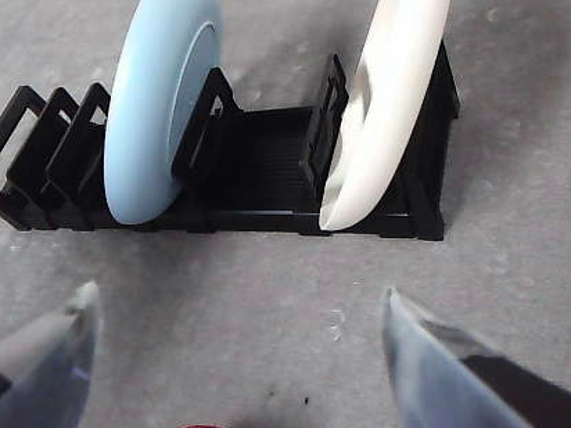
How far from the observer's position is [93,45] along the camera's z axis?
73.6cm

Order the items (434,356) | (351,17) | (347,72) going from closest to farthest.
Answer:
(434,356)
(347,72)
(351,17)

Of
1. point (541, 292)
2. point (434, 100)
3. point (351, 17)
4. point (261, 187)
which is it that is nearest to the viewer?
point (541, 292)

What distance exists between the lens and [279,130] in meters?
0.528

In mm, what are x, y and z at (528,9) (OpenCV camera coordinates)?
(192, -163, 506)

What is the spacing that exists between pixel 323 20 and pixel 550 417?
0.557 meters

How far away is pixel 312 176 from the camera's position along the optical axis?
0.423m

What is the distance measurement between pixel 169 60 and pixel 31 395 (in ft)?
1.007

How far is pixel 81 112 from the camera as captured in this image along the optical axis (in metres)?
0.529

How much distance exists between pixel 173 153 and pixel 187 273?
10.2 centimetres

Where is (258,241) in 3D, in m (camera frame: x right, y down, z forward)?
(-0.021, 0.021, 0.477)

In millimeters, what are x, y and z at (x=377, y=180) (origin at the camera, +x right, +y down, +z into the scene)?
(48, -17, 328)

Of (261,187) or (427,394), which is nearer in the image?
(427,394)

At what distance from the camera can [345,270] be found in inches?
17.15

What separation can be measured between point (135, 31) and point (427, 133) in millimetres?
189

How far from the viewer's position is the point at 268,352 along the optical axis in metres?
0.422

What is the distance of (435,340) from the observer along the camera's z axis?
0.109m

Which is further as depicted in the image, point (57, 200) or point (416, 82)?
point (57, 200)

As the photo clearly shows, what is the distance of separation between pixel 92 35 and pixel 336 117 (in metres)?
0.421

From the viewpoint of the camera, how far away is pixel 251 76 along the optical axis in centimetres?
59.3

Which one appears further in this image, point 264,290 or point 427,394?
point 264,290

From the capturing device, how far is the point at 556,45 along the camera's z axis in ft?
1.561

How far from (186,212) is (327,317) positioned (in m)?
0.144
